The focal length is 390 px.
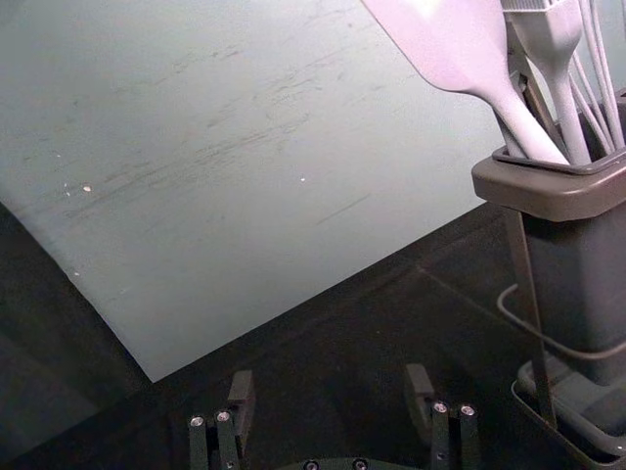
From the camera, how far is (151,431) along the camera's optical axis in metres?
0.408

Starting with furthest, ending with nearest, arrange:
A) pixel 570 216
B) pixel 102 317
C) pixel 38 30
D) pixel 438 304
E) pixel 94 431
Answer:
pixel 102 317
pixel 38 30
pixel 94 431
pixel 438 304
pixel 570 216

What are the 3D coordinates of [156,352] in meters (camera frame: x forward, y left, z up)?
(0.681, 0.282, -0.218)

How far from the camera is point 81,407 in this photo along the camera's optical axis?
57.7 centimetres

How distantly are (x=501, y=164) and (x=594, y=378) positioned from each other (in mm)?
136

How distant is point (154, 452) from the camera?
0.382m

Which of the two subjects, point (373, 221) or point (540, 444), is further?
point (373, 221)

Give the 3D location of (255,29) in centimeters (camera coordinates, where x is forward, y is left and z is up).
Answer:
(59.4, 9.1, 30.9)

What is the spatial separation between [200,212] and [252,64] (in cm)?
25.4

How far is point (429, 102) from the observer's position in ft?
2.386

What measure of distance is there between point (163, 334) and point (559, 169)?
66.9 cm

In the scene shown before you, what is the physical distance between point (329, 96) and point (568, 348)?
54.3cm

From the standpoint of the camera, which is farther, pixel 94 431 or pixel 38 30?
pixel 38 30

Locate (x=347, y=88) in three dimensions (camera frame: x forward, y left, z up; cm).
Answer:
(66.8, -5.8, 24.4)

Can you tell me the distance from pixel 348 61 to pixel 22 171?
530 mm

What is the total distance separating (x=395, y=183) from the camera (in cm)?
75.0

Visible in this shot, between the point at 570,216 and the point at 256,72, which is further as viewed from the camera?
the point at 256,72

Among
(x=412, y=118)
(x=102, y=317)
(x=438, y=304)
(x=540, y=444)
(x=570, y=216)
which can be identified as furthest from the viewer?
(x=412, y=118)

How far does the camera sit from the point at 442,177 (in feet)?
2.569

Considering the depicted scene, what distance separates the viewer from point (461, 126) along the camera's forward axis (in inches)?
30.08

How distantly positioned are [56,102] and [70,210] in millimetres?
155

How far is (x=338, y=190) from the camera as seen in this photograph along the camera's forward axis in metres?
0.715

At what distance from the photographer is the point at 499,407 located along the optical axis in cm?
29.8
